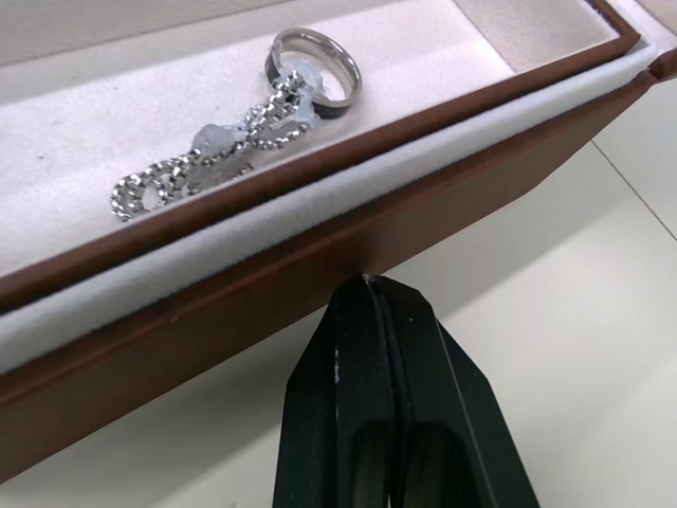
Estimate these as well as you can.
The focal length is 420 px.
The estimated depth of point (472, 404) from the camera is 0.061 m.
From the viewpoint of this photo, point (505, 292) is 0.130 m away.
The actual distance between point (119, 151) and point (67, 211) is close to 0.020 m.
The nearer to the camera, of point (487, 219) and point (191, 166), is point (191, 166).
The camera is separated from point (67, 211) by 0.099 m.
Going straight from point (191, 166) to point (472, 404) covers 0.080 m.
